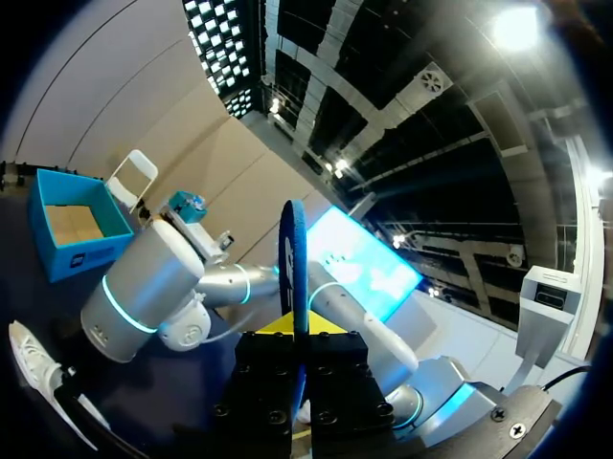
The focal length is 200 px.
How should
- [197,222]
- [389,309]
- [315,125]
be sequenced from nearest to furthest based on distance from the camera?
[389,309] → [197,222] → [315,125]

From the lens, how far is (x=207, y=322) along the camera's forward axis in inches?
10.61

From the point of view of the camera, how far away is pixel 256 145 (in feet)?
7.445

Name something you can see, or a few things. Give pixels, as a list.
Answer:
- open teal cardboard shoebox (57,252)
- bright blue foam insole (294,259)

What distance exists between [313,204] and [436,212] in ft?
17.139

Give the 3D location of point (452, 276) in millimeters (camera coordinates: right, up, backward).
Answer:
(5921, -1705, -6420)

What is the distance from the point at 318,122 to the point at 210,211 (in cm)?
606.8

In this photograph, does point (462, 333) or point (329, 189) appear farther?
point (329, 189)

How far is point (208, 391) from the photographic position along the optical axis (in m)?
0.449

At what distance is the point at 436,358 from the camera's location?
15.07 inches

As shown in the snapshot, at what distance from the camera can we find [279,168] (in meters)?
2.237

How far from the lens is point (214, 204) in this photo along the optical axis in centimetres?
215.4

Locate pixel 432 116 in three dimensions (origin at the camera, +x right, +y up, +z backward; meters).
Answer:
(2.927, 2.714, -3.372)

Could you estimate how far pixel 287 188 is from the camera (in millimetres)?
2203

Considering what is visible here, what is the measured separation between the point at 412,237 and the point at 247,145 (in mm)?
7048

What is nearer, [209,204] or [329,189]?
[209,204]

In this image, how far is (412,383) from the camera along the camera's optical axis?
0.369m

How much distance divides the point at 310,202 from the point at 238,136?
129.7cm
